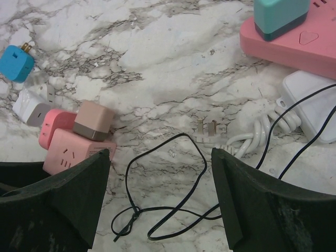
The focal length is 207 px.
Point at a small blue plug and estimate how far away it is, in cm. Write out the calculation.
Position in the image: (16, 62)
Edges: (17, 46), (17, 82)
Apparent size = 82 - 46 = 36 px
Actual size ~ 6.8 cm
Distance from the camera = focal length * actual size / apparent size = 207 * 6.8 / 36 = 39.1 cm
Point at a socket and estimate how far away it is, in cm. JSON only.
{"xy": [283, 50], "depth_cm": 19.9}
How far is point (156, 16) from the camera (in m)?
0.311
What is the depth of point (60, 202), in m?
0.083
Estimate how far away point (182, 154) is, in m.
0.269
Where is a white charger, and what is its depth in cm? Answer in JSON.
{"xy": [31, 107], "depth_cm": 30.5}
